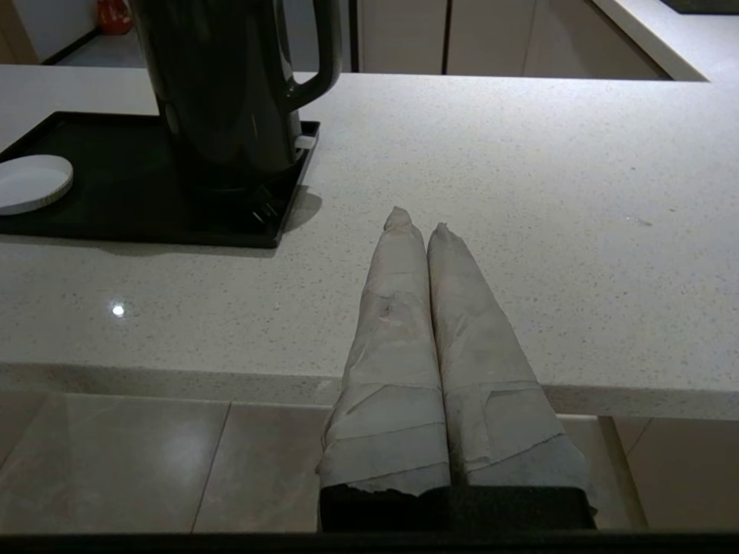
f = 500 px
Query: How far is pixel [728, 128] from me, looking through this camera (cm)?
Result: approx. 62.3 cm
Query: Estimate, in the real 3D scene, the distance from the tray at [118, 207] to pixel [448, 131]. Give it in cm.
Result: approx. 38.6 cm
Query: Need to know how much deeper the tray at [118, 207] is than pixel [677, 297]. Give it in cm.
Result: approx. 7.2 cm
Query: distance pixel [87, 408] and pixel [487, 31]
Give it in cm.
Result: approx. 172.6 cm
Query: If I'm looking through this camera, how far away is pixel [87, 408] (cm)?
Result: approx. 125.9 cm
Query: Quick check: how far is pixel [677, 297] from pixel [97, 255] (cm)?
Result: approx. 49.7 cm
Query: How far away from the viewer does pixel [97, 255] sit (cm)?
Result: approx. 42.7 cm
